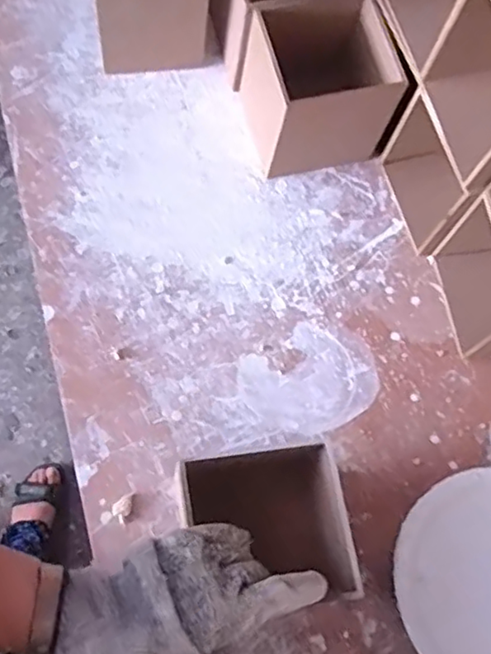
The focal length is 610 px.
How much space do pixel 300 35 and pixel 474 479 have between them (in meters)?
0.439

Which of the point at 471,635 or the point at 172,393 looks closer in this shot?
the point at 471,635

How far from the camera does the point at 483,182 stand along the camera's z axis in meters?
0.531

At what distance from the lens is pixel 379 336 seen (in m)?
0.604

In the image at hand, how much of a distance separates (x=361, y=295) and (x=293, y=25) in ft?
0.868

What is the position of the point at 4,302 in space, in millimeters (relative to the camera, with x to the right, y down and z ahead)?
(-541, -54, 1311)

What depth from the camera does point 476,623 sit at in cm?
47.6

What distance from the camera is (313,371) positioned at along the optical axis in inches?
22.86

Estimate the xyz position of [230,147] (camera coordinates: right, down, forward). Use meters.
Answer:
(-0.020, -0.184, 0.654)

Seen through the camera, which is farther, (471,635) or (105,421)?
(105,421)

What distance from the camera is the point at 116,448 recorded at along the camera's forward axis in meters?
0.531

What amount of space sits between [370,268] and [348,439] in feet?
0.567

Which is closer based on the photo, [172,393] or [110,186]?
[172,393]

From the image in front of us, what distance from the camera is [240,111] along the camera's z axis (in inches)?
26.39

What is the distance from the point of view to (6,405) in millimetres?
1221

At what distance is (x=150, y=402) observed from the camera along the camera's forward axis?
54.9 centimetres

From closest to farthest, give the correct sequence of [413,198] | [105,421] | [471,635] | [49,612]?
[49,612], [471,635], [105,421], [413,198]

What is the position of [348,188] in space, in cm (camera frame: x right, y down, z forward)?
(10.0, -13.9, 65.9)

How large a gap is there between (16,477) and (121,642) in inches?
37.13

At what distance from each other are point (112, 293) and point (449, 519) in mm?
352

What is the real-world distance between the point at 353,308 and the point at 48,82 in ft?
1.321

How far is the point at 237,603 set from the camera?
352mm

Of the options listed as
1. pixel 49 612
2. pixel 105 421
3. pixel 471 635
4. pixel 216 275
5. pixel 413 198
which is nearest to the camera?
pixel 49 612
